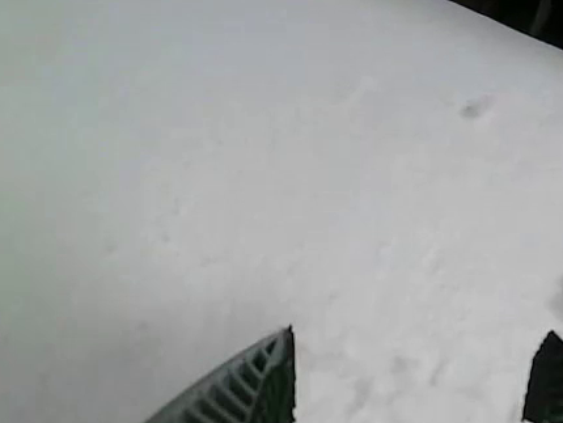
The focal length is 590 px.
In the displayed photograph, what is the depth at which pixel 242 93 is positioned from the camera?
362 millimetres

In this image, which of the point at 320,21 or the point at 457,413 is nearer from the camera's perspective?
the point at 457,413

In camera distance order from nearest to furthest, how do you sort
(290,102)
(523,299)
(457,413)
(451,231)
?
(457,413) < (523,299) < (451,231) < (290,102)

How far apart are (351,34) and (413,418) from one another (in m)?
0.28

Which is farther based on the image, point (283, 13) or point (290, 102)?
point (283, 13)

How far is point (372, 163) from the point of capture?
12.94 inches

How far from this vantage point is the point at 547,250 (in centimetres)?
29.5

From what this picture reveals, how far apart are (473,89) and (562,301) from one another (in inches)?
6.44

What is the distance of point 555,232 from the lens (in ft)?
0.99

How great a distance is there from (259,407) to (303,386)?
5.66 inches

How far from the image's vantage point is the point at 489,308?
26.9 centimetres

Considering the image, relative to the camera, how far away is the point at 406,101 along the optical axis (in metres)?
0.37

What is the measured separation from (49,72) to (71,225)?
0.12 meters

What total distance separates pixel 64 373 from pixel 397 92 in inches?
9.90

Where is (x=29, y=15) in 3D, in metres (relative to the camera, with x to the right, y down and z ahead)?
(-0.161, -0.125, 0.400)

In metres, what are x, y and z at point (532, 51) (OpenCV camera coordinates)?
(0.180, -0.115, 0.418)

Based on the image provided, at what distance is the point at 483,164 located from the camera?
0.33 meters

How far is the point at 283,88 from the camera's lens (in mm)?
368

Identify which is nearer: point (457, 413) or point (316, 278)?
point (457, 413)

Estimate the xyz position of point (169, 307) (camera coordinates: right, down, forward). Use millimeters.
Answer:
(-48, 41, 260)

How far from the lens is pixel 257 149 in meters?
0.33

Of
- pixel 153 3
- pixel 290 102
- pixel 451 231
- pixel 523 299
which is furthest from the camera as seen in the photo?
pixel 153 3

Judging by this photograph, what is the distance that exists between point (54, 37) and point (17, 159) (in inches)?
4.32
